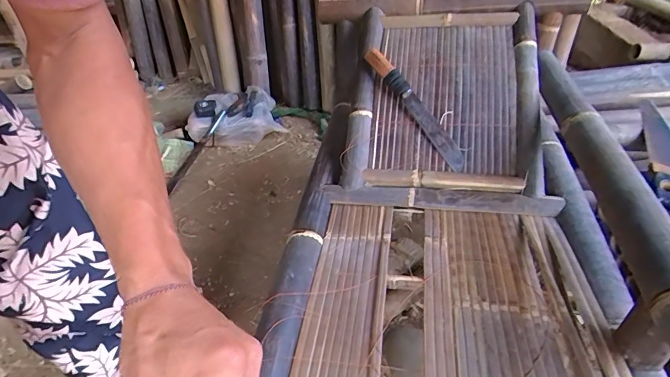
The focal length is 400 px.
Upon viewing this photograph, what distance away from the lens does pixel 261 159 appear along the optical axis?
152.7 centimetres

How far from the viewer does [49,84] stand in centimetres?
30.8

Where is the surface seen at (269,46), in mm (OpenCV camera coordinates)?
(-285, -616, 1736)

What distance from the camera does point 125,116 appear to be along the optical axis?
304 millimetres

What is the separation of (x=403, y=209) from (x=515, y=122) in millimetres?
309

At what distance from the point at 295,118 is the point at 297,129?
8.2 centimetres

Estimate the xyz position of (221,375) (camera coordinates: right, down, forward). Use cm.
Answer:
(-6.2, 10.2, 22.0)

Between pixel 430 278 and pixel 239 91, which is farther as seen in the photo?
pixel 239 91

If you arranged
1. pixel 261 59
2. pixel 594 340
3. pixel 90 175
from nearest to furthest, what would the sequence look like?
pixel 90 175
pixel 594 340
pixel 261 59

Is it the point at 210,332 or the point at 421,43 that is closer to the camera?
the point at 210,332

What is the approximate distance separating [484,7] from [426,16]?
14.6 centimetres

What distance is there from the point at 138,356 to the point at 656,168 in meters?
1.045

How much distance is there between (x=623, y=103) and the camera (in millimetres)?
1311

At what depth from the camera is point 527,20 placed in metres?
0.913

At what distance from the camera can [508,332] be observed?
0.599 meters

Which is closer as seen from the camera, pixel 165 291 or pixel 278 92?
pixel 165 291

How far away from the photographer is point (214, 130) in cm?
154.6

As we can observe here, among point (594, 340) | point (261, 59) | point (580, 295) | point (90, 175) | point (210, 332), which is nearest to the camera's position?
point (210, 332)

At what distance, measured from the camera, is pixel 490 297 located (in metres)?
0.650

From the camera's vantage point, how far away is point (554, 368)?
1.831 feet

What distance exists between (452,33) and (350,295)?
65.0 centimetres

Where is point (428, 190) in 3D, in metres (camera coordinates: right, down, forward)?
(0.196, 0.004, 0.836)

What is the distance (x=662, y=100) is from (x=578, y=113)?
0.889 meters
